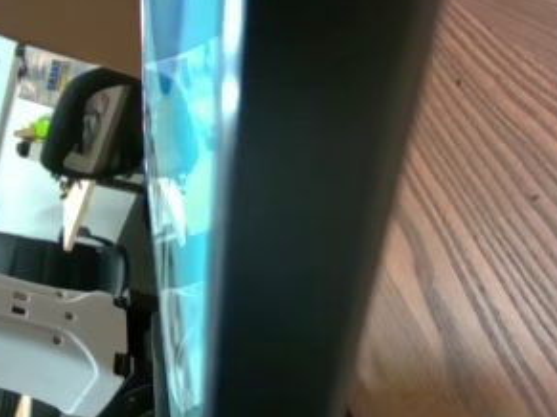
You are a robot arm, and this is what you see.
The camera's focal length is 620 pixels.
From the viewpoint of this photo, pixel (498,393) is 0.33 metres away.
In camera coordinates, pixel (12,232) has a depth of 2.38 metres.
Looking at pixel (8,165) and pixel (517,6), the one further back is pixel (8,165).
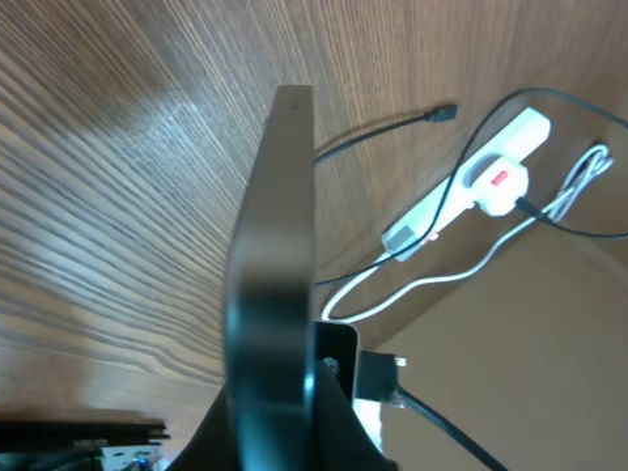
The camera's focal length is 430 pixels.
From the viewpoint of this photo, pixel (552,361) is 0.77 metres away.
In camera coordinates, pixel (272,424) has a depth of 0.06 metres.
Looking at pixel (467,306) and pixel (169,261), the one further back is pixel (467,306).
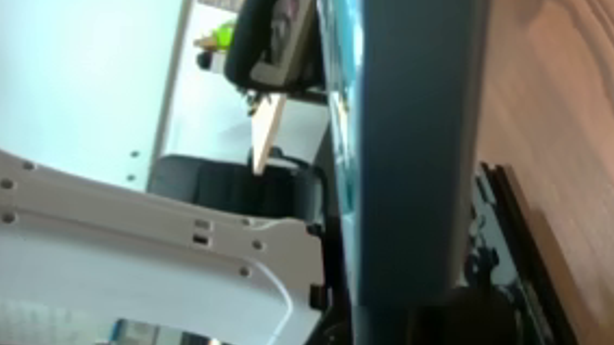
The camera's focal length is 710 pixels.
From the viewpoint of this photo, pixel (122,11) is 2.33 metres away.
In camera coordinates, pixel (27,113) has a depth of 2.45 metres.
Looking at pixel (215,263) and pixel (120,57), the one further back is pixel (120,57).
